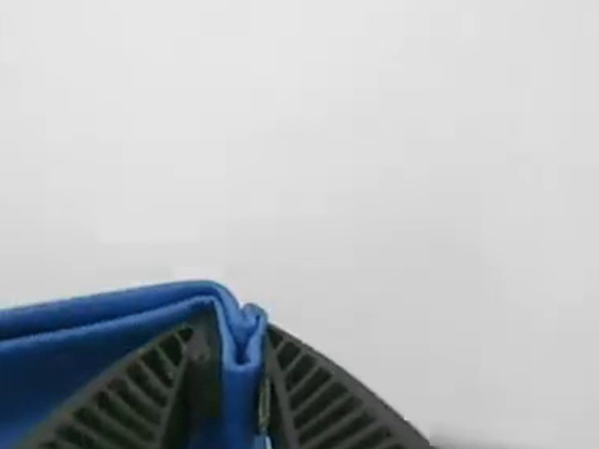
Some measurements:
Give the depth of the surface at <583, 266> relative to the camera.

around 42.1 cm

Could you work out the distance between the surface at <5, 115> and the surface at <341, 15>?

around 19.8 cm

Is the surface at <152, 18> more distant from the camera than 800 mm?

no

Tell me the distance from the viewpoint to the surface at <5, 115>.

around 40.5 cm

